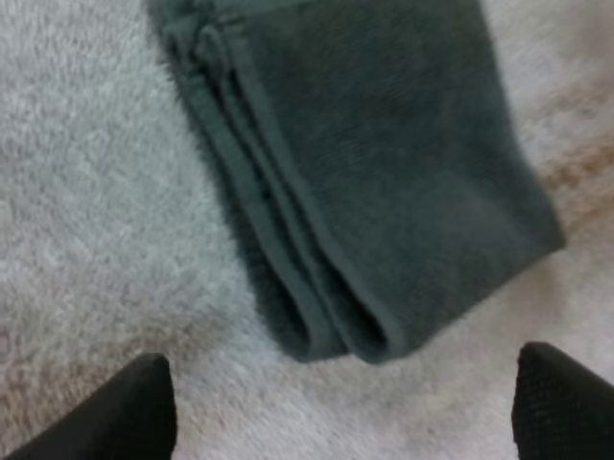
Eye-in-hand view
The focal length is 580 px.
Question: camera to the spot at pixel (205, 254) distance pls
Answer: 20.4 cm

Question: The spot at pixel (561, 146) and the spot at pixel (594, 415): distance?
Answer: 27.9 cm

Question: What is the depth value of the spot at pixel (561, 146)?
Answer: 32.7 cm

Question: Find the depth of the spot at pixel (594, 415).
Answer: 7.7 cm

Question: Could you estimate how far the spot at pixel (417, 442) is from the camera?
Answer: 24.6 cm

Question: Compute the depth of the spot at pixel (65, 126) in camera coordinates.
Answer: 18.4 cm

Question: Distance of the spot at pixel (71, 328) from the lens?
Answer: 17.7 cm

